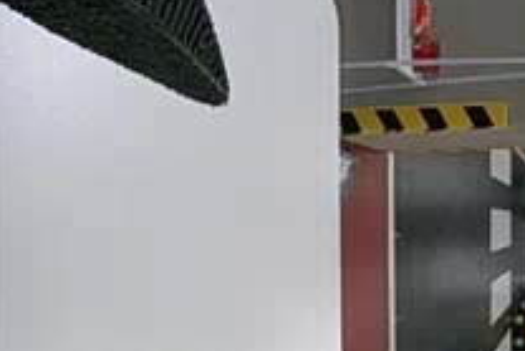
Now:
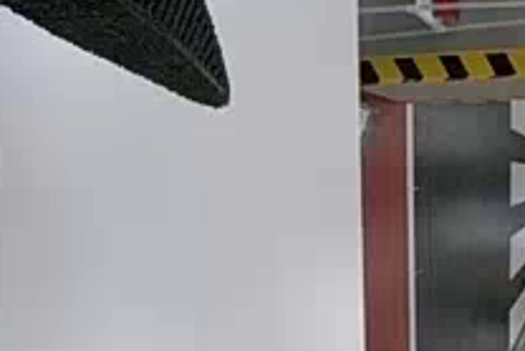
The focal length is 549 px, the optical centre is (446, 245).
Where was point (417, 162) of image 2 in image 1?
[398, 209]
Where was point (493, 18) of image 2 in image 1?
[471, 73]
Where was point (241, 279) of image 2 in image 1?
[222, 326]
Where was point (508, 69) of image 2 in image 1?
[486, 121]
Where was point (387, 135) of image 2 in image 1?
[368, 183]
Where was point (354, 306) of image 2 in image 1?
out of view
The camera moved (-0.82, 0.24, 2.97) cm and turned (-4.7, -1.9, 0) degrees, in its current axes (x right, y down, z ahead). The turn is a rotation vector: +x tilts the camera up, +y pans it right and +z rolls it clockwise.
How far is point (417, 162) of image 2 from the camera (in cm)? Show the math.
In image 1: (398, 209)
Lens distortion: small
Corrected for the turn = (398, 209) rotated by (4.7, 1.9, 0) degrees = (416, 164)
Parallax in y = 164 - 162 = 2 px, too small to triangulate
Depth ~ 330.5 cm
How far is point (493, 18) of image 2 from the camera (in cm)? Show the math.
In image 1: (471, 73)
Lens distortion: small
Corrected for the turn = (471, 73) rotated by (4.7, 1.9, 0) degrees = (490, 22)
Parallax in y = 22 - 18 = 4 px, too small to triangulate
Depth ~ 205.3 cm
